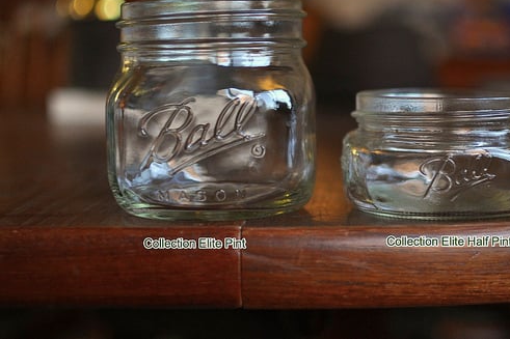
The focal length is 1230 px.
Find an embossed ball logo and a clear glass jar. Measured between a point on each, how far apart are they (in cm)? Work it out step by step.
Embossed ball logo: at (197, 136), depth ≈ 57.4 cm
Clear glass jar: at (211, 110), depth ≈ 57.7 cm
Offset across the image ≈ 1.4 cm
Depth offset = 57.7 − 57.4 = 0.3 cm
Total distance = √(offset across the image² + depth offset²) = √(1.4² + 0.3²) = 1.4 cm
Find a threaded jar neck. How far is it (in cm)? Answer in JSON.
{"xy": [211, 23], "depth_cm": 57.3}
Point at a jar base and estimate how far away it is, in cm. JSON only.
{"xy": [209, 213], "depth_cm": 55.8}
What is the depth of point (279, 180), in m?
0.57
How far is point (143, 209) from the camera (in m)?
0.56
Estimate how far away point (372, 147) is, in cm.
57.1
